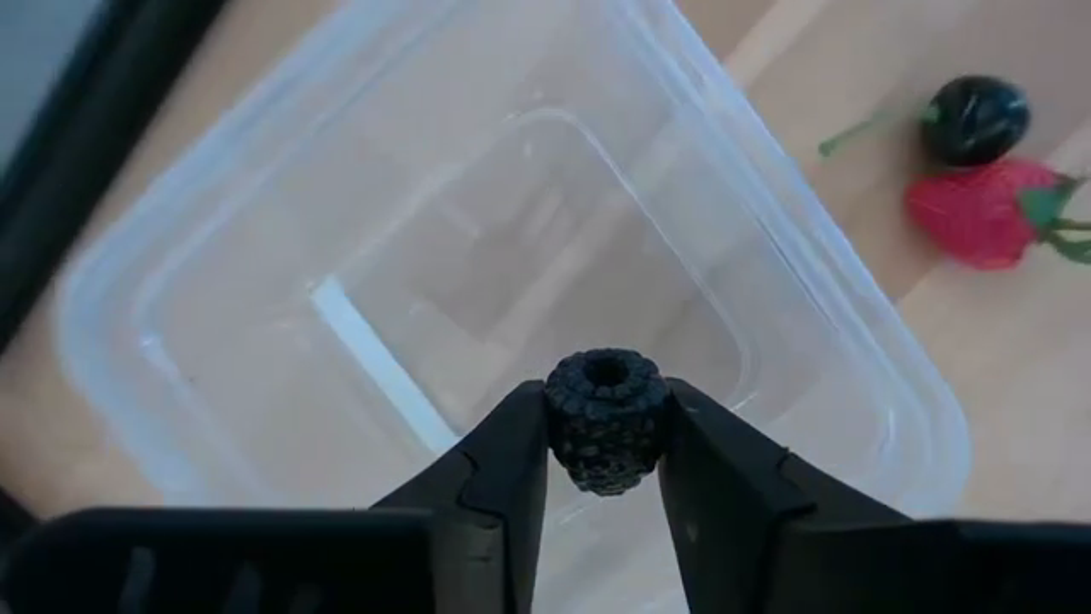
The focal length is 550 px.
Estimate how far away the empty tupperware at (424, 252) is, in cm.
20.1
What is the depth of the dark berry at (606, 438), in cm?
9.7
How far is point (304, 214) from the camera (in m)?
0.199
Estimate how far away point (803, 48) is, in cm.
17.3
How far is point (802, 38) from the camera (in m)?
0.173
